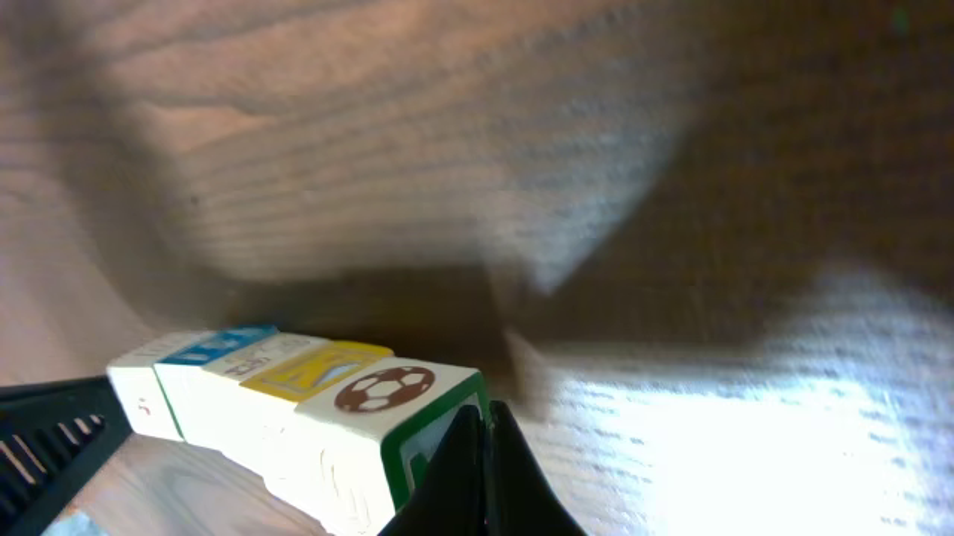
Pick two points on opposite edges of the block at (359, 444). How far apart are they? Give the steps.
True size ~ 4.4 cm
Opposite edges: (302, 508), (434, 363)
Size in the image = sqrt((434 - 302)**2 + (508 - 363)**2) = 196 px
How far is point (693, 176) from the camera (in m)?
0.075
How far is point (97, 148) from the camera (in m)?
0.198
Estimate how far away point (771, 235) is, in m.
0.073
